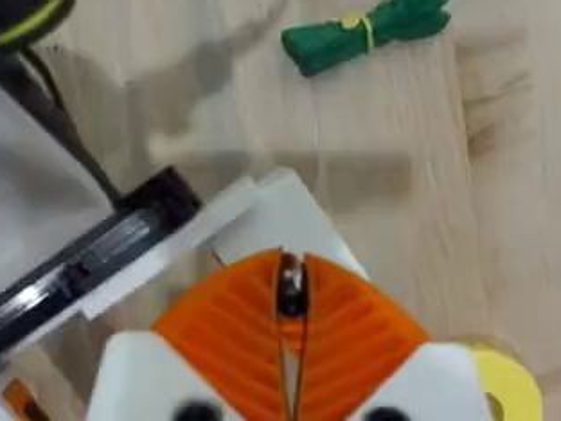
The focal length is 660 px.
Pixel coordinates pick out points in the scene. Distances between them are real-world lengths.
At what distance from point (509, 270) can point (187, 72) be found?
0.24 meters

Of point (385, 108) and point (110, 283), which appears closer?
point (110, 283)

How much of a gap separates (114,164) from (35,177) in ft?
0.74

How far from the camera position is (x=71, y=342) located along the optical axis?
40.8 centimetres

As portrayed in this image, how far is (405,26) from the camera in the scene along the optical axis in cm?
39.0

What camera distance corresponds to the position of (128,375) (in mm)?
142

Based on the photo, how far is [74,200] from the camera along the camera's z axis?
199 mm

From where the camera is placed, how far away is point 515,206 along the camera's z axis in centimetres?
42.3

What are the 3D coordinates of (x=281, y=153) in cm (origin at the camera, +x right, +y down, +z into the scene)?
(0.0, -3.5, 40.9)

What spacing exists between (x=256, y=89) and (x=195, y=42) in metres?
0.05

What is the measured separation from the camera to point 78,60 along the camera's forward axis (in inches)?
15.60

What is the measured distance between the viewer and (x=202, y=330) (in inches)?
6.24

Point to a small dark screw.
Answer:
[292,285]

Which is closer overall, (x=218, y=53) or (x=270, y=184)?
(x=270, y=184)

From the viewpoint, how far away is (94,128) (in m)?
0.40

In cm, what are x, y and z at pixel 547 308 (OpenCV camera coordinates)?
(17.4, 6.4, 42.9)

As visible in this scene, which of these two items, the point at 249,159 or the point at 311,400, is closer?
the point at 311,400

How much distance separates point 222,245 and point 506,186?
9.98 inches
